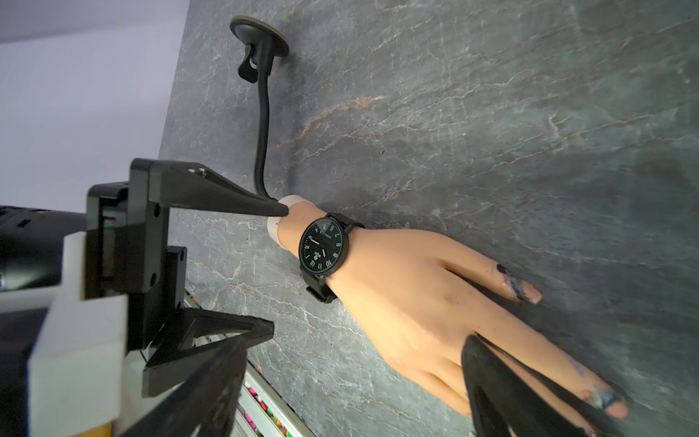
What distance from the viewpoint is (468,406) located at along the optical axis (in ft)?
0.451

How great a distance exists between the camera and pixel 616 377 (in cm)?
12.3

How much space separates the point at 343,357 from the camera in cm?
21.5

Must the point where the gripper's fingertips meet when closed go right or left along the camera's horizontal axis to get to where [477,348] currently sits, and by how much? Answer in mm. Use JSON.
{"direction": "right", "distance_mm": 43}

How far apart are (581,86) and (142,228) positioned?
25.0 centimetres

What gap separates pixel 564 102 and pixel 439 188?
8.4 centimetres

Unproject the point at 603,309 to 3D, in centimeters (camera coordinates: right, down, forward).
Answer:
(13.2, 4.7, 12.8)

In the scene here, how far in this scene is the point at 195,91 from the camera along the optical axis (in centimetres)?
46.8

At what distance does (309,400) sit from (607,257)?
0.813ft

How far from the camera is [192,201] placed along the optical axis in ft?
0.446

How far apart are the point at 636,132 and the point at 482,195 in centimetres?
7.7

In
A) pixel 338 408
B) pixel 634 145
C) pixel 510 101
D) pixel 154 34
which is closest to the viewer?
pixel 634 145

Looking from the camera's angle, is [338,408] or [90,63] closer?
[338,408]

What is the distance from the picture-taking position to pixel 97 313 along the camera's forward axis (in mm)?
113

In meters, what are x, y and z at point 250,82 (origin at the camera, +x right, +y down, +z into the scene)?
(-0.148, -0.178, 0.359)

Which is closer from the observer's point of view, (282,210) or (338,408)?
(282,210)

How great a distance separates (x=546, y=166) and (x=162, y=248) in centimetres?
22.9

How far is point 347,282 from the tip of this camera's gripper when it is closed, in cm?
7.6

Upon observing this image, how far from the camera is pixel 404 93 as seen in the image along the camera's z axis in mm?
209

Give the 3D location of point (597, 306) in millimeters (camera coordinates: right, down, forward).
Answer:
(131, 46, 129)

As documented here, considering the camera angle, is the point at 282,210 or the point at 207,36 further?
the point at 207,36

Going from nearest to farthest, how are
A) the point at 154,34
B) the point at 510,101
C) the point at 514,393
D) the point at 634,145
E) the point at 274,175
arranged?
the point at 514,393 → the point at 634,145 → the point at 510,101 → the point at 274,175 → the point at 154,34

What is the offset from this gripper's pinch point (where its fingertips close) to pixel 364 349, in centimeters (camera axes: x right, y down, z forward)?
(1.1, 5.5, 10.9)

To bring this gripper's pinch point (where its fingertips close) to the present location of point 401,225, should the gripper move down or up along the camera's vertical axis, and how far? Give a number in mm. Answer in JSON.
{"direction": "up", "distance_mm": 41}

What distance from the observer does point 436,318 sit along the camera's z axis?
0.458 feet

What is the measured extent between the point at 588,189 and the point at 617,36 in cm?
8.2

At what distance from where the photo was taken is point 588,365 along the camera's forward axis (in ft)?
0.423
